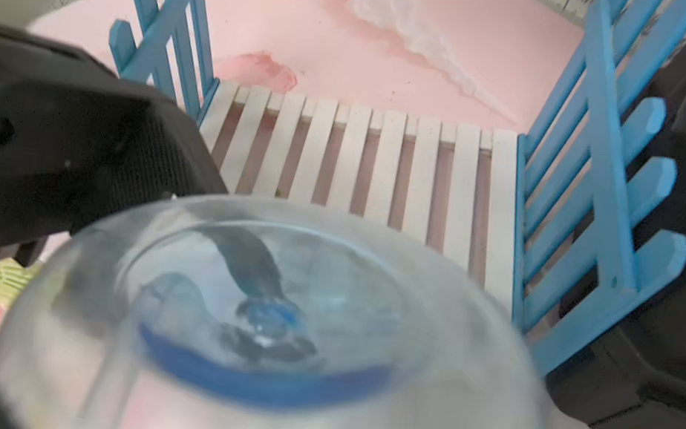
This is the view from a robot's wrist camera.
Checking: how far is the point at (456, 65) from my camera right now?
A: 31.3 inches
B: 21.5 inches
B

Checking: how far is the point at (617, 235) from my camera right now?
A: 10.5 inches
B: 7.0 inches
A

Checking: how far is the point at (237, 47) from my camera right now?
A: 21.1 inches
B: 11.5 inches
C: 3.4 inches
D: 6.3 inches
A

